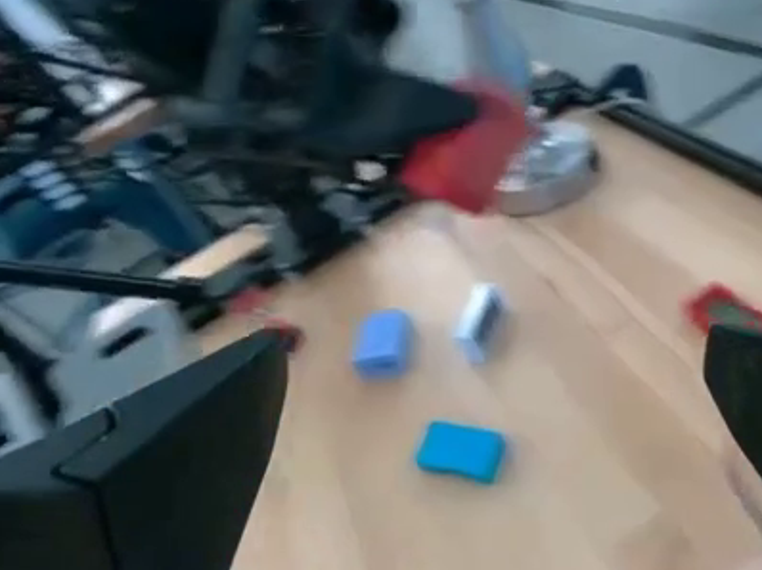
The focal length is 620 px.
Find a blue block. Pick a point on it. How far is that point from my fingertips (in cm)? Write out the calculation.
Where the fingertips would meet: at (506, 355), depth ≈ 10.9 cm
Blue block: at (462, 450), depth ≈ 44.8 cm
Ahead = object depth − fingertip depth = 44.8 − 10.9 = 33.9 cm
Right of the fingertips ≈ 0.1 cm
Down from the fingertips ≈ 12.7 cm
Straight-line distance = √(ahead² + right² + down²) = √(33.9² + 0.1² + 12.7²) = 36.2 cm
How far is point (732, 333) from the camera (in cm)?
10.1
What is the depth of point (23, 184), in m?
1.902
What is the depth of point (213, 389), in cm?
8.1
